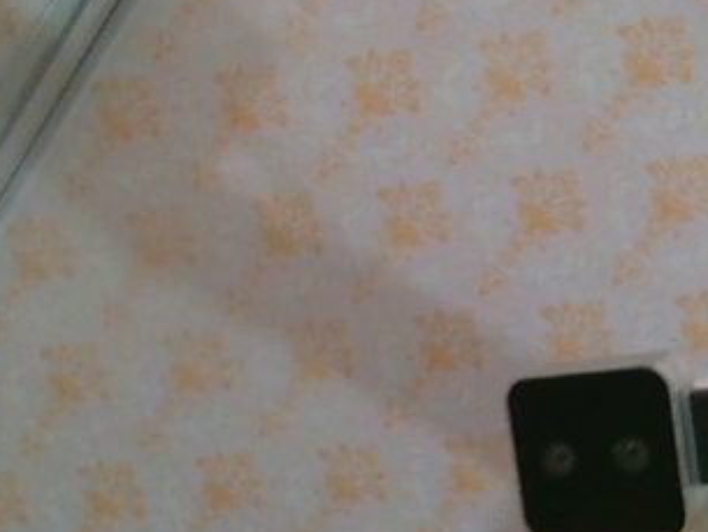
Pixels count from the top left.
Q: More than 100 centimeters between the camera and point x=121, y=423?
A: No.
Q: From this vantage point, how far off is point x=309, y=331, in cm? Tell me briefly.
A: The z-distance from the camera to point x=309, y=331 is 67.5 centimeters.
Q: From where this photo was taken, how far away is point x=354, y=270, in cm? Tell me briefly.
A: From where the picture was taken, point x=354, y=270 is about 66.6 centimeters away.
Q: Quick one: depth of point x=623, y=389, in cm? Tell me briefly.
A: Point x=623, y=389 is at a depth of 20.2 centimeters.
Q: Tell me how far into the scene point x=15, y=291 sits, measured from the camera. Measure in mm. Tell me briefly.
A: Point x=15, y=291 is at a depth of 720 millimeters.
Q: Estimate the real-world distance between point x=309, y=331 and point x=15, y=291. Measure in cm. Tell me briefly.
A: Between point x=309, y=331 and point x=15, y=291, the distance is 22.5 centimeters.
